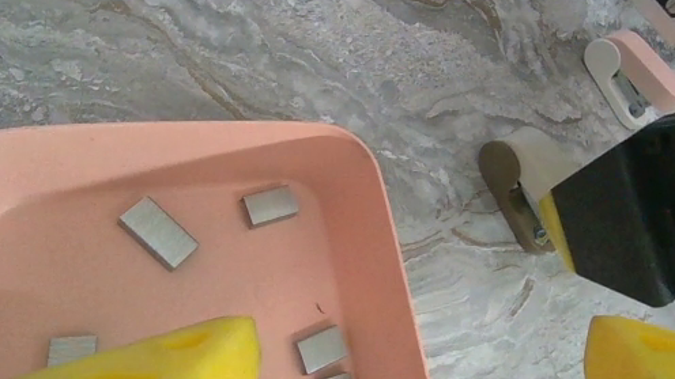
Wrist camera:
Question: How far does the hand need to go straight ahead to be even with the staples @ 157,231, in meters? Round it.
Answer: Roughly 0.09 m

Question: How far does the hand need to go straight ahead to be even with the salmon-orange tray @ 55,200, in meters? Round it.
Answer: Roughly 0.08 m

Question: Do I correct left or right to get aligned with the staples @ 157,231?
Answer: Left

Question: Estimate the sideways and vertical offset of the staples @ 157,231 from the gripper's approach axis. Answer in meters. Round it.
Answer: Left 0.09 m and down 0.04 m

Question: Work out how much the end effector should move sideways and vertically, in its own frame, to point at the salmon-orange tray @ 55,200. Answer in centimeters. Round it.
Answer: Left 12 cm and down 2 cm

